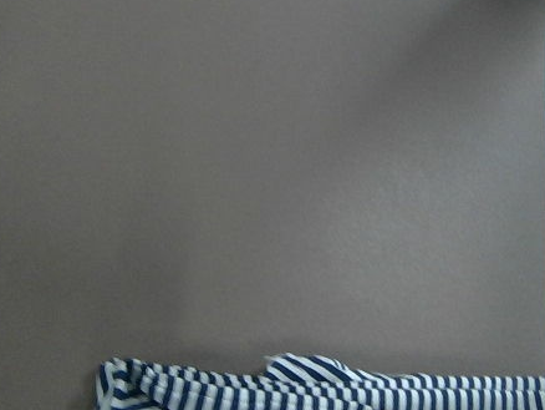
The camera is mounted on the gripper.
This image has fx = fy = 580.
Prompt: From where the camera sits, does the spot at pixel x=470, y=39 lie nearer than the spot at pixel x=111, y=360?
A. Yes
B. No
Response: B

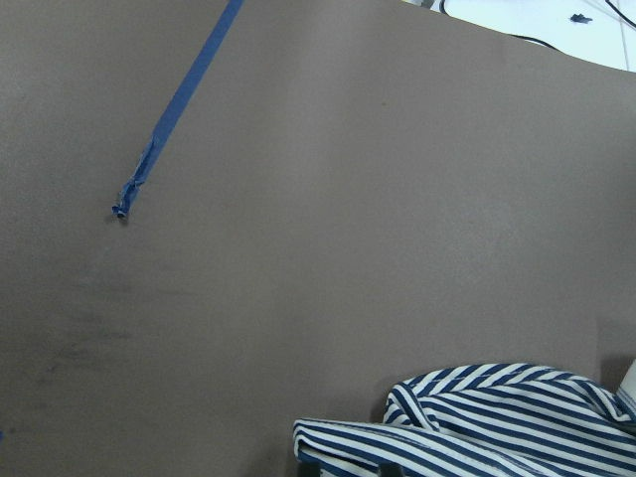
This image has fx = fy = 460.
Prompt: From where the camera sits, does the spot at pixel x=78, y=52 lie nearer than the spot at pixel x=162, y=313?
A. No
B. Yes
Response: A

